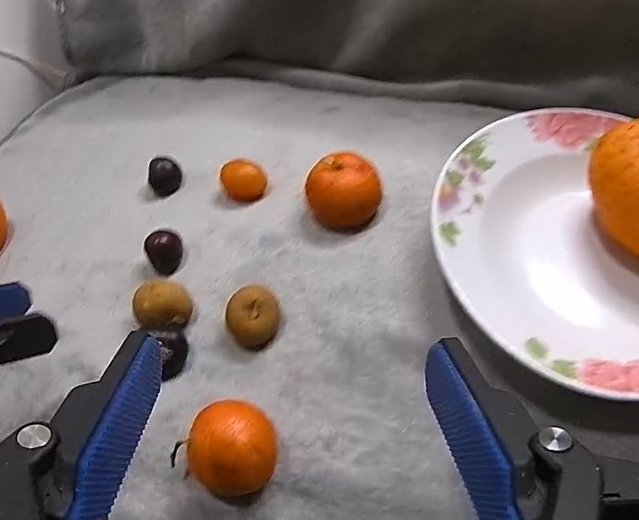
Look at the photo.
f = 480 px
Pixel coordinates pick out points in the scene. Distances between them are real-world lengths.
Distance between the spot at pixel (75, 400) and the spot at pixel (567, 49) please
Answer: 0.326 metres
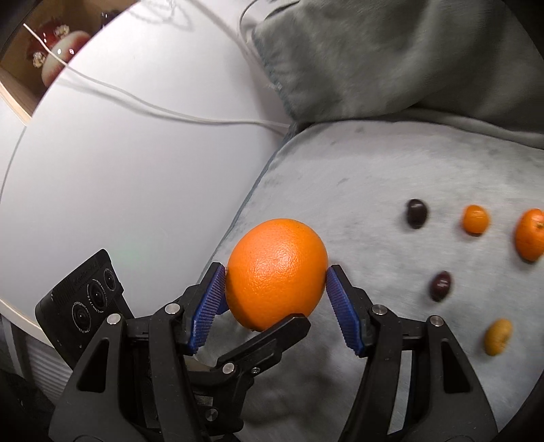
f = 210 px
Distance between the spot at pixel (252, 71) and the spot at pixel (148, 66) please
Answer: 0.179 metres
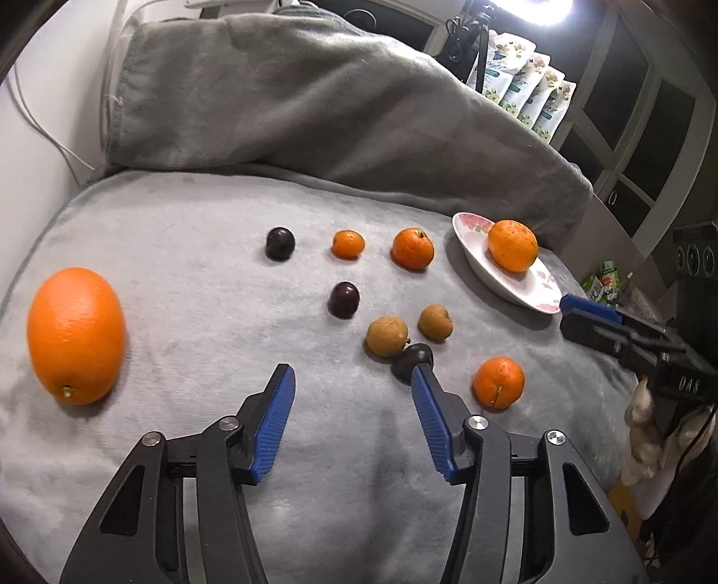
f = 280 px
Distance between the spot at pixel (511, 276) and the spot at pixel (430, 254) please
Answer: 0.162 metres
